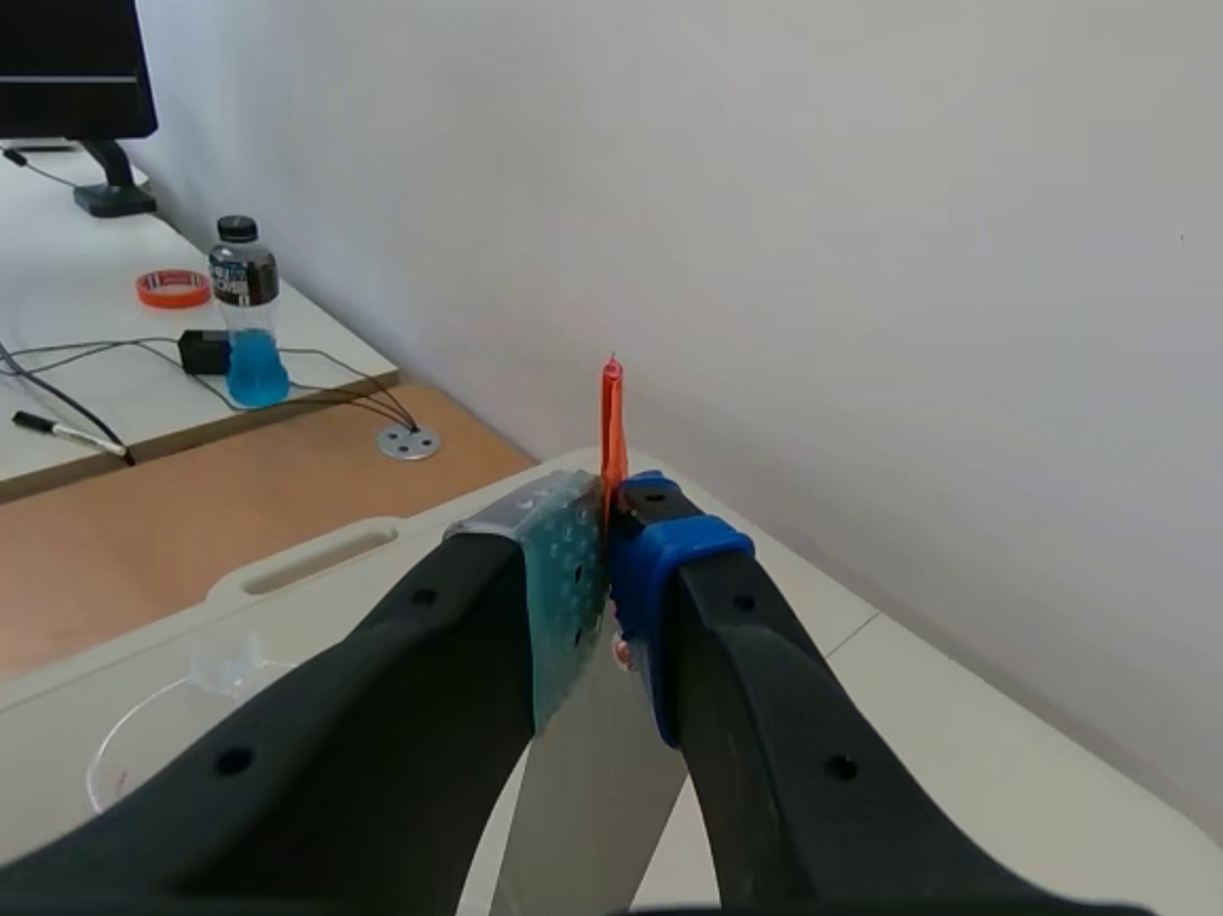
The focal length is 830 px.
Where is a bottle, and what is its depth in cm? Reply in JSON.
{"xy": [242, 263], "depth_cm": 91.2}
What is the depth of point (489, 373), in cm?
105.0
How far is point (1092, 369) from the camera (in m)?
0.578
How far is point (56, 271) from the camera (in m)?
1.182
